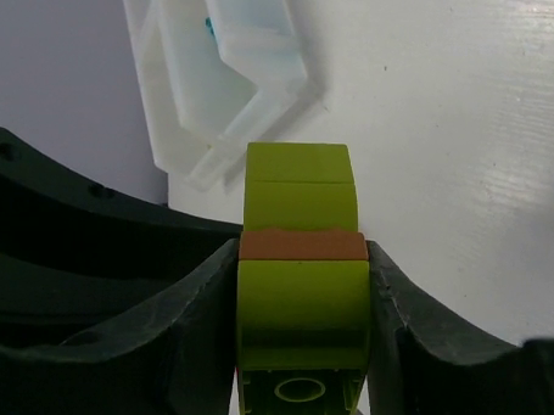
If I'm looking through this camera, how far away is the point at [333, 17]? 37.0 cm
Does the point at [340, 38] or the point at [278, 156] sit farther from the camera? the point at [340, 38]
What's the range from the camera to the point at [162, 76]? 59.2 cm
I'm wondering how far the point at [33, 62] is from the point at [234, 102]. 38.2 cm
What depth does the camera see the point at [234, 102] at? 48.7 cm
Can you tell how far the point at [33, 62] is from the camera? 69.9 cm
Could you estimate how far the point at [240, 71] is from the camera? 37.8 cm
